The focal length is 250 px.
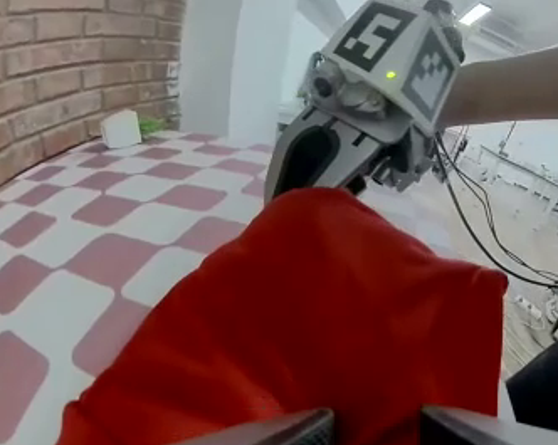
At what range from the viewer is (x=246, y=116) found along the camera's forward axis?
0.966 m

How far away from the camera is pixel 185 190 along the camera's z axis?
0.374 metres

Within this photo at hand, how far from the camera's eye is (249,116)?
98.5 centimetres

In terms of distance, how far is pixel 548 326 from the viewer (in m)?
0.955

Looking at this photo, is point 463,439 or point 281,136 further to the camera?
point 281,136

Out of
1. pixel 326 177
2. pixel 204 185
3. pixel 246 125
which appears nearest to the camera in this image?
pixel 326 177

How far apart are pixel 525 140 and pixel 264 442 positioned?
4.685 metres

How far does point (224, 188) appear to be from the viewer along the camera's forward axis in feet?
1.264

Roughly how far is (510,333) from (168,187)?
170.8 centimetres

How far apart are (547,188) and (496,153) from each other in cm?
101.5

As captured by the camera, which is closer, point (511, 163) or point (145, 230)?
point (145, 230)

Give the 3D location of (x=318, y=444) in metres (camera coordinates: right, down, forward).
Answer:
(0.009, 0.084, 0.074)

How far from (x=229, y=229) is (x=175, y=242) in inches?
2.25

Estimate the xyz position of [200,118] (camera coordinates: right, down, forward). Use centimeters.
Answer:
(-27.1, -34.9, 90.3)

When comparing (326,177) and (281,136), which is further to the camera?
(281,136)

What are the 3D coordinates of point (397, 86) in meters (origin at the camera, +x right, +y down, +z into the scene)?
(0.066, -0.089, 0.145)

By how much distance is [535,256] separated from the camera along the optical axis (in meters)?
1.730

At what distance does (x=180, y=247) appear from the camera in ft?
0.851

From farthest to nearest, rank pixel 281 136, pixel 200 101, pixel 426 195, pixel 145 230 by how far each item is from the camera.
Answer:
pixel 200 101
pixel 426 195
pixel 145 230
pixel 281 136

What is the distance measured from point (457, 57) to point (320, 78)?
0.106 metres

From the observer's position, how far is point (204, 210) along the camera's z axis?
0.327 meters

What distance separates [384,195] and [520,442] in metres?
0.428

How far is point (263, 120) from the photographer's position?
3.595ft
